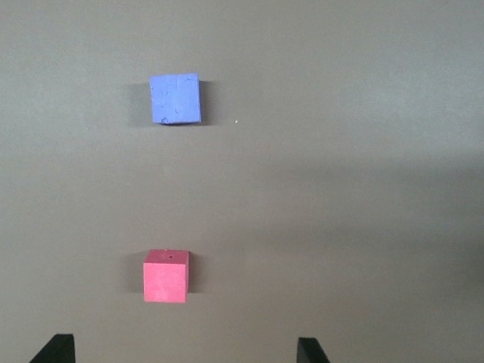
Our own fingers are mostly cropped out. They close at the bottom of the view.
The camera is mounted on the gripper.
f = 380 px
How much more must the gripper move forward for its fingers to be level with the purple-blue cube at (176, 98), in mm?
about 334 millimetres
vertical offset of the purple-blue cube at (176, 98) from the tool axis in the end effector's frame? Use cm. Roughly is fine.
up 18 centimetres
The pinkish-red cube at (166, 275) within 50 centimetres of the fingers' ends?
yes
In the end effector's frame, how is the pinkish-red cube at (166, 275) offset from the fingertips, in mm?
left 52 millimetres, then down 54 millimetres, then forward 365 millimetres
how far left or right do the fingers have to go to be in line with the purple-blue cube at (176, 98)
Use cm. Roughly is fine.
left 3 centimetres
